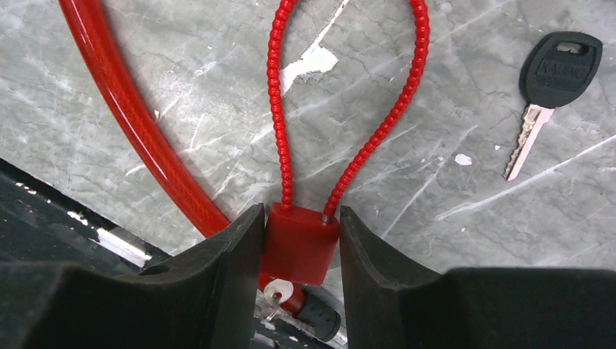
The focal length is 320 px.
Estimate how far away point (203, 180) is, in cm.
15.3
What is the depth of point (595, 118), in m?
0.136
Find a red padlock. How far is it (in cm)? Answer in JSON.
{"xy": [300, 236], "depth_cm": 14.0}
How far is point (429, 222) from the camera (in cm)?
15.8
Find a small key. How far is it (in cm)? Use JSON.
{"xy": [561, 65], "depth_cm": 12.4}
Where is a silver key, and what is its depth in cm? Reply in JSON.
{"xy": [537, 114], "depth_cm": 13.4}
